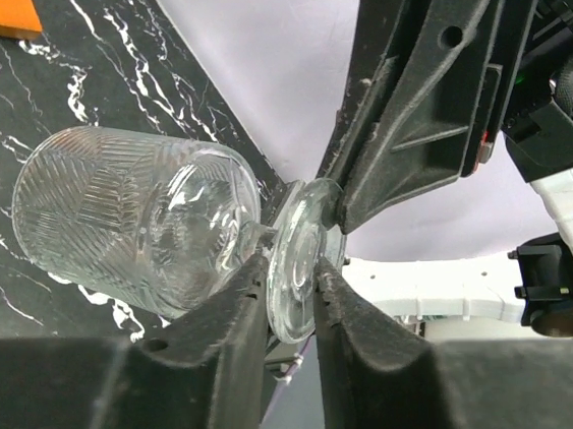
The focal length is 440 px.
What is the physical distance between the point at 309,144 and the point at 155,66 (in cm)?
28.4

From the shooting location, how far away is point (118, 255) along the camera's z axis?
14.7 centimetres

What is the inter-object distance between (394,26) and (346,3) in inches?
19.54

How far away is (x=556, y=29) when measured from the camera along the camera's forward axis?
24.2 centimetres

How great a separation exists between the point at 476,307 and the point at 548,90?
0.273 meters

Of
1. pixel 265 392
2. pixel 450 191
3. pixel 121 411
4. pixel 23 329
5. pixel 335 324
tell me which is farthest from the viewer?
pixel 450 191

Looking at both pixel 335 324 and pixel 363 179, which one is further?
pixel 363 179

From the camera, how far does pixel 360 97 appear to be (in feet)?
0.541

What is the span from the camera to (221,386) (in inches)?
2.38

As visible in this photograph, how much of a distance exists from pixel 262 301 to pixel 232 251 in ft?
0.136

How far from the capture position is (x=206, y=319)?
0.291 feet

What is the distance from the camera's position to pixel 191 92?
641mm

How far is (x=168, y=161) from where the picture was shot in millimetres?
149

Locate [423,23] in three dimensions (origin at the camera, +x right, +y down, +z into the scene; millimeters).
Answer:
(55, -76, 173)

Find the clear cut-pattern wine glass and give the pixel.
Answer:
[127, 217]

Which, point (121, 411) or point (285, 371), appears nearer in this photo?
point (121, 411)

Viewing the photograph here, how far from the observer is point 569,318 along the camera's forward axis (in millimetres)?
422

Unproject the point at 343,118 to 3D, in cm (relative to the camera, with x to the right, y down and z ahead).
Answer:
(2.2, -3.6, 16.5)
